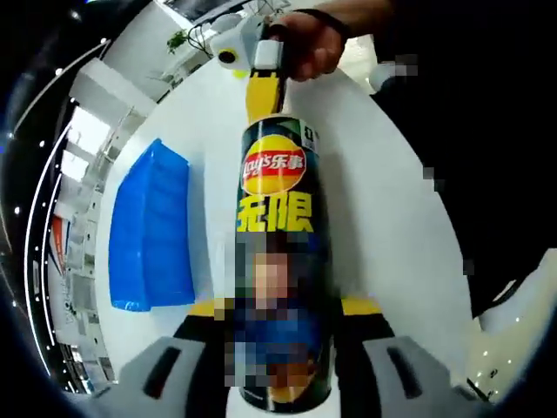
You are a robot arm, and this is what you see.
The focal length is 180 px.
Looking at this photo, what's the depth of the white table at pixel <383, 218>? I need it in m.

I'd say 0.136 meters.

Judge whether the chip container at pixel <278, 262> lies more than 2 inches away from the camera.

Yes

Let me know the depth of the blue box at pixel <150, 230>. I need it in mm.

157 millimeters, roughly.

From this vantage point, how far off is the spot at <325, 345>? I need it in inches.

Somewhere near 3.1 inches.

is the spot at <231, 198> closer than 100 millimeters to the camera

No

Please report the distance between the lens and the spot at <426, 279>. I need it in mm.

Around 106 millimeters.

